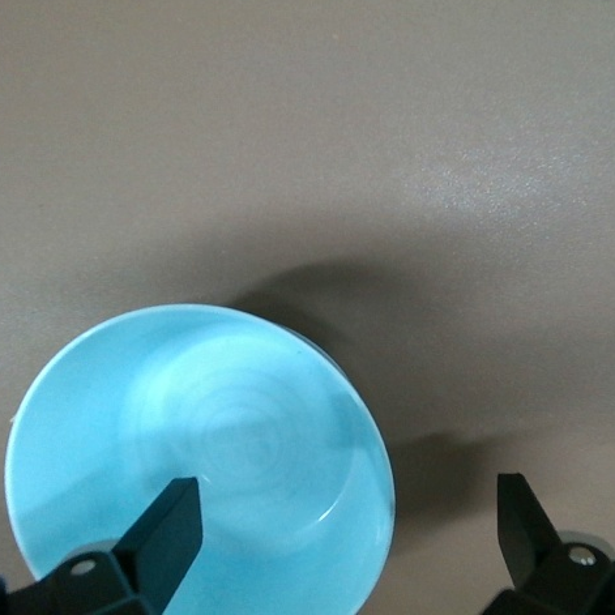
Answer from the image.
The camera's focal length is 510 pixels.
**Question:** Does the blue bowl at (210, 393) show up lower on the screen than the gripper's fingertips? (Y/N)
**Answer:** N

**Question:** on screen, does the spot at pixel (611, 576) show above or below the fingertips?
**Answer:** below

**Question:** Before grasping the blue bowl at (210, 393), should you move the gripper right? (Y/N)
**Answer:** N

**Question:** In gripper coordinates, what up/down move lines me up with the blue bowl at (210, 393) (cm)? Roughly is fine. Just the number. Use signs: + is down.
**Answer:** -2

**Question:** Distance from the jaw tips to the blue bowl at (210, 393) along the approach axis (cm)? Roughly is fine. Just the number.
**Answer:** 4

